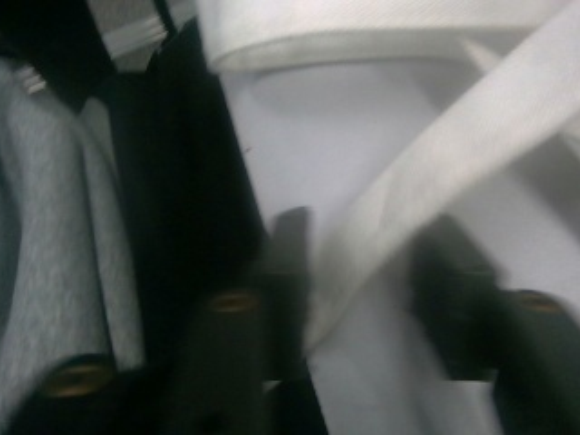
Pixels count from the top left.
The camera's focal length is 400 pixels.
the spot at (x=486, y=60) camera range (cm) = 11.3
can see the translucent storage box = NO
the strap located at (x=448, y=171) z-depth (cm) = 9.0
